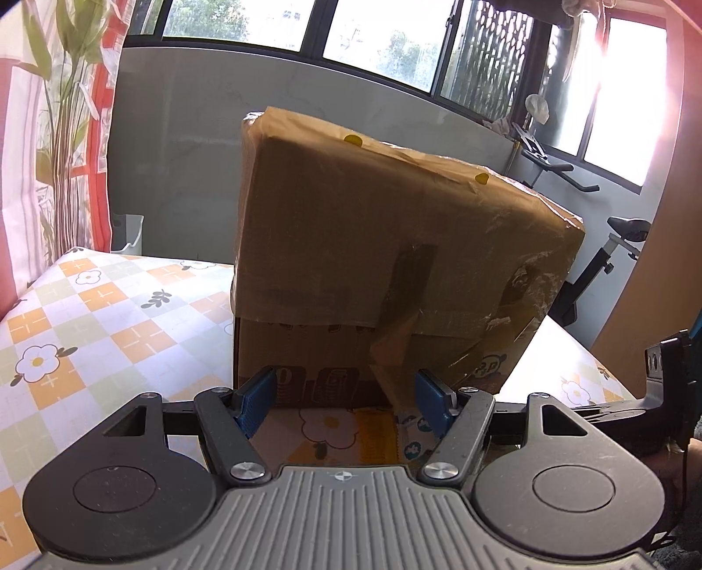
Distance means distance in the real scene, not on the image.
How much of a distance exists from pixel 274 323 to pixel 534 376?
0.374 m

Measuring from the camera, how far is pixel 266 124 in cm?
15.9

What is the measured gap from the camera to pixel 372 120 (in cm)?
140.5

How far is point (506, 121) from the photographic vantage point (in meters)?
1.700

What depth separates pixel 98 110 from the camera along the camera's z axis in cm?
43.6

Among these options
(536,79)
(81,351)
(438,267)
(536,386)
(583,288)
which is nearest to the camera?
(438,267)

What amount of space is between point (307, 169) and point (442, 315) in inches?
5.87

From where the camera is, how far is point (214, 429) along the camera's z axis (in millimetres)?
76

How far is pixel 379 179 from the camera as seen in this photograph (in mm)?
181

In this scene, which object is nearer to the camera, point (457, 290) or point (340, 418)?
point (457, 290)

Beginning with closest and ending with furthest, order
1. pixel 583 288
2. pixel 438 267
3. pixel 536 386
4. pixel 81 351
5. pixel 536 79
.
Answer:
pixel 438 267, pixel 81 351, pixel 536 386, pixel 583 288, pixel 536 79

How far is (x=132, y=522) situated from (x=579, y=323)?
1.754 m

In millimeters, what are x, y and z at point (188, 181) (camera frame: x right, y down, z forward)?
(-671, -503, 1242)

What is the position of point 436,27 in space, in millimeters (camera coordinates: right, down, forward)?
(522, -1520, 1323)

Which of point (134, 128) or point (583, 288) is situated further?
point (583, 288)

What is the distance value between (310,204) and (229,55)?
52.42 inches

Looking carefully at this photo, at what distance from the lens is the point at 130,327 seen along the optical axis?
0.999 feet

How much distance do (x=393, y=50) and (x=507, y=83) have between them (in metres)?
0.958

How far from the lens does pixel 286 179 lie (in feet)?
0.566

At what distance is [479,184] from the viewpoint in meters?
0.196

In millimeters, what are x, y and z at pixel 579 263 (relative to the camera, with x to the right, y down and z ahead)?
(1252, -182, 1412)

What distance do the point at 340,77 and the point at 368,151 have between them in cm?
139.8

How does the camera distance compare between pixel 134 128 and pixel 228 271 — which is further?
pixel 134 128
